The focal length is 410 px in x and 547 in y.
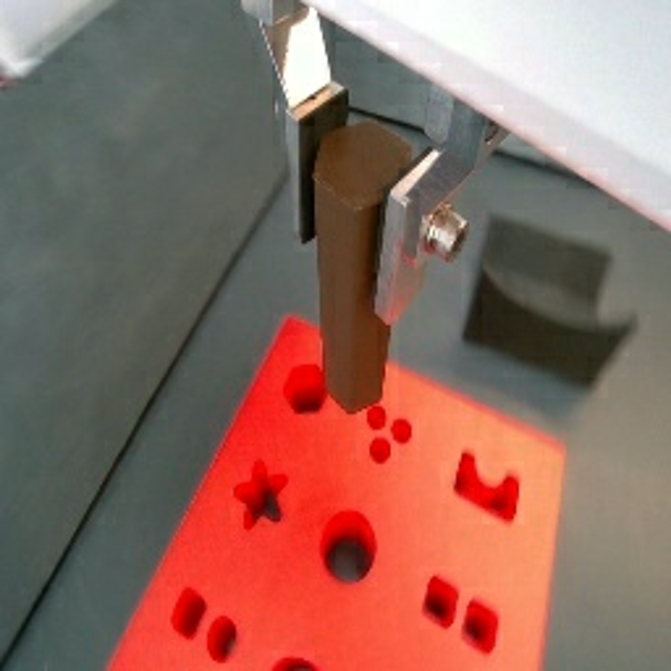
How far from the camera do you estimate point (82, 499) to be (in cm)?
32.6

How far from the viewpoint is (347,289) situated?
14.6 centimetres

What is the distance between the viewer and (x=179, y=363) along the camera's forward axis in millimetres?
398

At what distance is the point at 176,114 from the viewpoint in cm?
41.5

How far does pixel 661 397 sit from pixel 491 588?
0.783 ft

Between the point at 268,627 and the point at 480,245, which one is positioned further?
the point at 480,245

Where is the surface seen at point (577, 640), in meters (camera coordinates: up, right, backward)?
(-0.158, 0.174, -0.283)

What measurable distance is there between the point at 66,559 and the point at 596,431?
44.4 cm

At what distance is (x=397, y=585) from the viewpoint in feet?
0.843

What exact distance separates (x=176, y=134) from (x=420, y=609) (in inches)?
15.17

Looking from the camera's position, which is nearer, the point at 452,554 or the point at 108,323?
the point at 452,554

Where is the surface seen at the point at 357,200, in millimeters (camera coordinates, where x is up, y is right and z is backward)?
(31, 9, -122)

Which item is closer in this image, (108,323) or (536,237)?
(108,323)

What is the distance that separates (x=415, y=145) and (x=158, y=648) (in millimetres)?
488

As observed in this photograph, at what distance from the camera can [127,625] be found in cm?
29.6

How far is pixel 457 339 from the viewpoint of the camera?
1.310 feet

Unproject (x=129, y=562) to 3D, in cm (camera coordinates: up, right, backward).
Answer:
(-13.0, -15.4, -31.6)

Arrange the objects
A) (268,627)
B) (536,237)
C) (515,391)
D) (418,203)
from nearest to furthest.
(418,203) → (268,627) → (515,391) → (536,237)

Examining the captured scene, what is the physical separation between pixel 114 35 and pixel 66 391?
0.247m

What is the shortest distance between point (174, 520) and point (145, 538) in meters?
0.024

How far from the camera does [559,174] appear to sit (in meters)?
0.504

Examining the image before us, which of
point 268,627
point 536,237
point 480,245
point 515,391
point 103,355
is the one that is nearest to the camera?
point 268,627

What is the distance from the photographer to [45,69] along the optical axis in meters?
0.331
